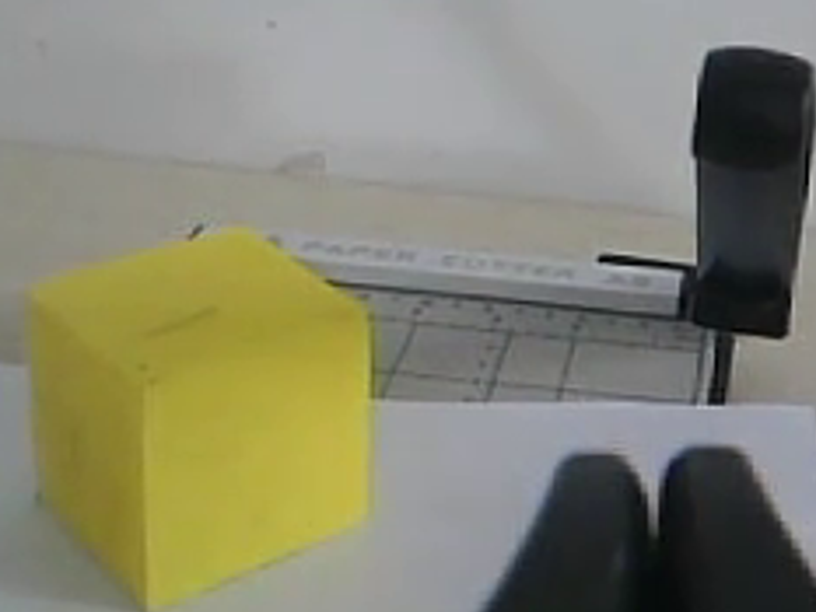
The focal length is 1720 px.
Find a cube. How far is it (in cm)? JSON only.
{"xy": [197, 368], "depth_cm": 39.5}
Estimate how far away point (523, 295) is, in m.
0.554
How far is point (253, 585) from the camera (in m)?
0.419
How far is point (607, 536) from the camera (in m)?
0.101
